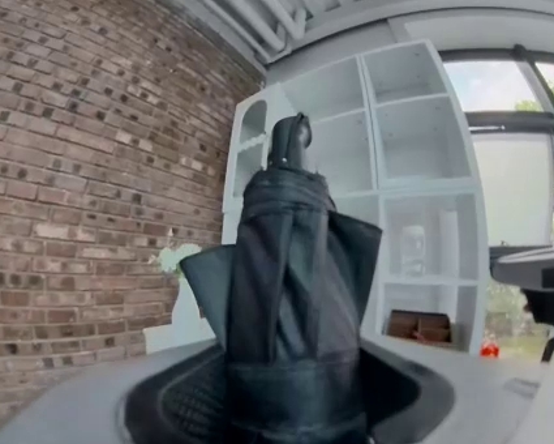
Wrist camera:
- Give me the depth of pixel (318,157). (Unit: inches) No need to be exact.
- 37 in.
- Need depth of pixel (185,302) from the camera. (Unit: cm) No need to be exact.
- 62 cm.
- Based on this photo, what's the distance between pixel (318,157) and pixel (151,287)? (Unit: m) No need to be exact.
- 0.97 m.
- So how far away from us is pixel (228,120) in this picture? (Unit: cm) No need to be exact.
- 112 cm.
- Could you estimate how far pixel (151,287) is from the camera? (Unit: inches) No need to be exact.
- 28 in.
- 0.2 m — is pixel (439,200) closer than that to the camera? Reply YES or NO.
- NO.
